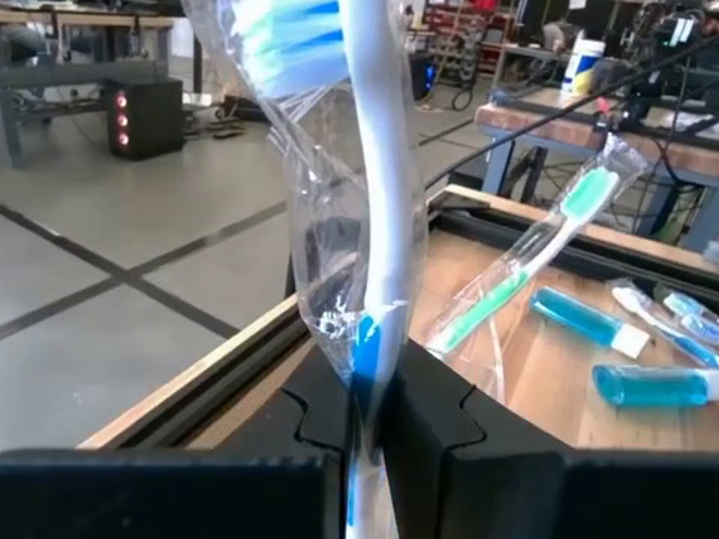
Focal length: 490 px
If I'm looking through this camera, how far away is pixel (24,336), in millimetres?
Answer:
Approximately 1421mm.
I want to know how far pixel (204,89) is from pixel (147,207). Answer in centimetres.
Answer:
The distance is about 177.7cm.
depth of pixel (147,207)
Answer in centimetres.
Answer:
It's about 237.5cm away.
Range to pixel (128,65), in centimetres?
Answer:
287.9cm, roughly.
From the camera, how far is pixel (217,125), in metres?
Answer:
It's about 3.618m away.
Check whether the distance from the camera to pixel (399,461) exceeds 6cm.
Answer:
yes
